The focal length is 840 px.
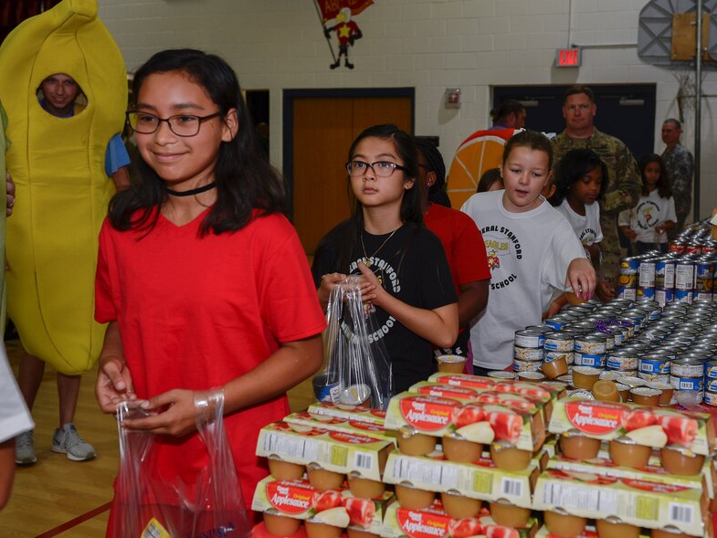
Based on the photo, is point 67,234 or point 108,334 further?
point 67,234

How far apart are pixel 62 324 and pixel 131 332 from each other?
216 cm

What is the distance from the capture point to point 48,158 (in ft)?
11.3

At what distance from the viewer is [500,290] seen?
2962mm

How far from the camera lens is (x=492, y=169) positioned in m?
4.51

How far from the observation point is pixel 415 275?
6.94 feet

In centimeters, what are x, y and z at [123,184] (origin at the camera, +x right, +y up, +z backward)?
(-106, 38, -376)

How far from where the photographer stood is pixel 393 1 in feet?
30.6

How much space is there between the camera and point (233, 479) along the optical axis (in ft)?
4.48

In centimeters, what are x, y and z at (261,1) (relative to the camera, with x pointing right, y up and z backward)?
(-115, 319, -997)

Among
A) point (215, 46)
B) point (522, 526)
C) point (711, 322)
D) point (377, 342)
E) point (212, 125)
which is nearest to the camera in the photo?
point (522, 526)

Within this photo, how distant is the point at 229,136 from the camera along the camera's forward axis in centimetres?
151

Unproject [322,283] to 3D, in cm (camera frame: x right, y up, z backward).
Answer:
(-9, -4, -202)

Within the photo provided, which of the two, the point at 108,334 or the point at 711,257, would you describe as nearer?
the point at 108,334

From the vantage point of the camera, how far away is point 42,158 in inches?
134

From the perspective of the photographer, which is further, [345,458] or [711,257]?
[711,257]

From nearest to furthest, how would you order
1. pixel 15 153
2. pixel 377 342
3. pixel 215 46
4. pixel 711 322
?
pixel 377 342 < pixel 711 322 < pixel 15 153 < pixel 215 46

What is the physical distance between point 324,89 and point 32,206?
6763 mm

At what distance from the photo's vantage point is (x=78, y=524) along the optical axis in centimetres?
304

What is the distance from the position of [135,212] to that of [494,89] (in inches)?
314

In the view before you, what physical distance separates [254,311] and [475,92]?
26.2 ft

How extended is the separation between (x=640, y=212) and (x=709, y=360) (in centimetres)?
542

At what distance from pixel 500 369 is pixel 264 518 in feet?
5.55
